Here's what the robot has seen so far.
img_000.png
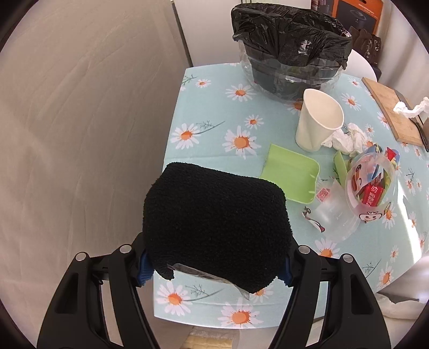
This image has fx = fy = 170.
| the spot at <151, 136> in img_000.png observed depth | 62.1 centimeters |
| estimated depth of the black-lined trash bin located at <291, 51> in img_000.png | 17.7 centimeters |
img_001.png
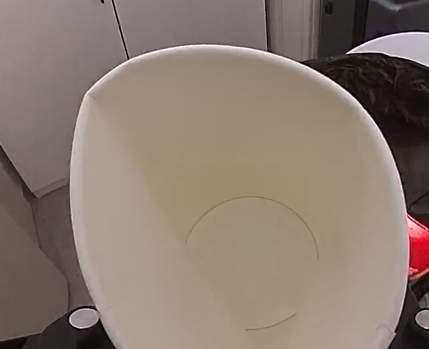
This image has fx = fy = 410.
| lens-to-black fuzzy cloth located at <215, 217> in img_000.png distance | 6.9 centimeters |
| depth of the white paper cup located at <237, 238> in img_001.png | 11.2 centimeters |
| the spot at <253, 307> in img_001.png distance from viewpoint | 11.0 centimeters |
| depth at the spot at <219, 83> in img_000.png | 35.8 centimeters |
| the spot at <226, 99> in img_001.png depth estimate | 9.2 centimeters |
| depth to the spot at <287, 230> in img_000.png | 7.1 centimeters |
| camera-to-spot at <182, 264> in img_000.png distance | 6.9 centimeters |
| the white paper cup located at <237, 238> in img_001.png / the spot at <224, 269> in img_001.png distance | 1.0 centimeters |
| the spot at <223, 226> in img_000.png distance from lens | 6.8 centimeters |
